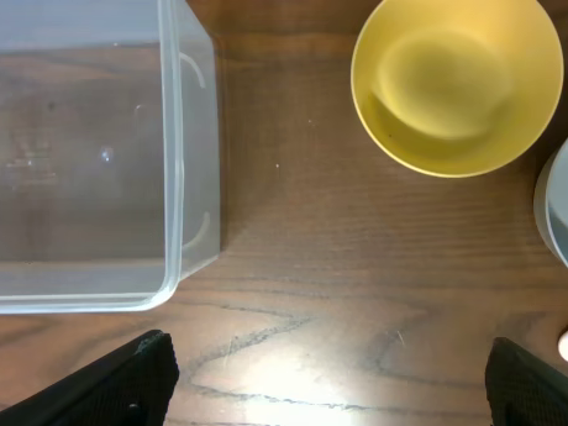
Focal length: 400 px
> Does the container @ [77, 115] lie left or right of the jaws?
With respect to the fingers, the container @ [77, 115] is located on the left.
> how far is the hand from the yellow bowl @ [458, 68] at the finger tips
From the fingertips, the distance to the yellow bowl comes to 240 mm.
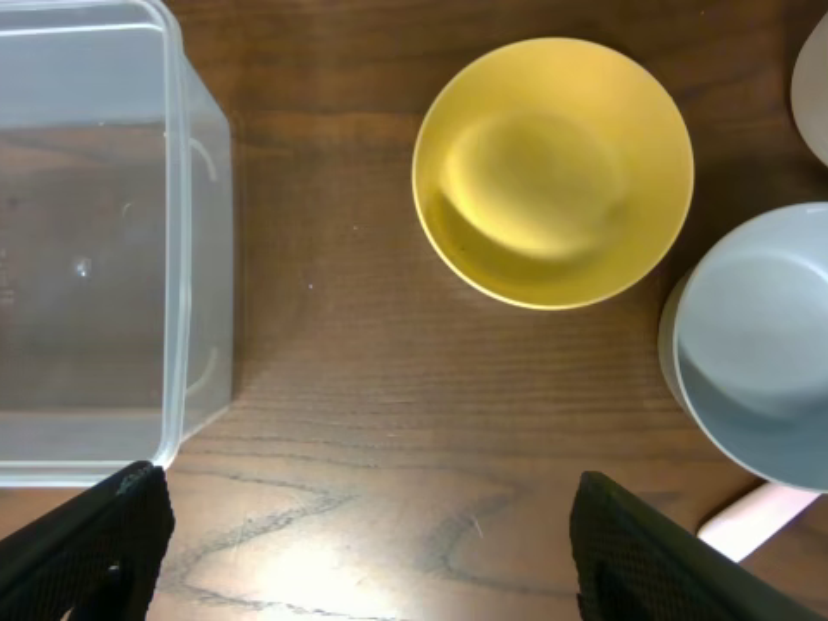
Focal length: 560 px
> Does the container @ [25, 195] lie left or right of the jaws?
With respect to the fingers, the container @ [25, 195] is located on the left.
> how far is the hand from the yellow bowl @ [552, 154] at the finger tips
From the fingertips, the distance to the yellow bowl comes to 241 mm.
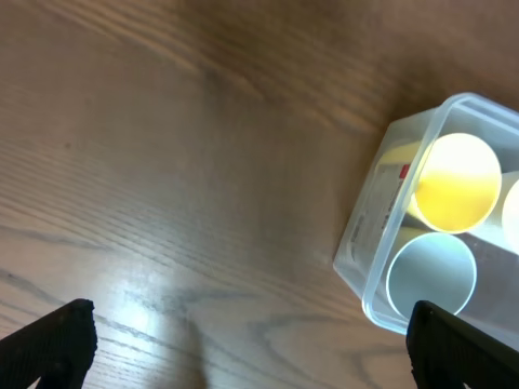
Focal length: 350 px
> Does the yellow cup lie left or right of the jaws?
With respect to the fingers, the yellow cup is located on the right.
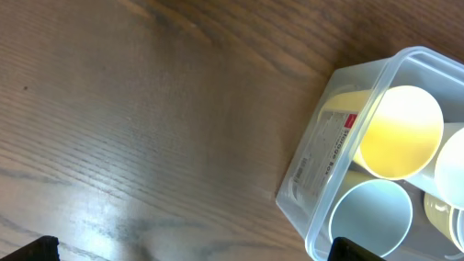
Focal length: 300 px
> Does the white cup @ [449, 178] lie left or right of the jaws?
With respect to the fingers, the white cup @ [449, 178] is located on the right.
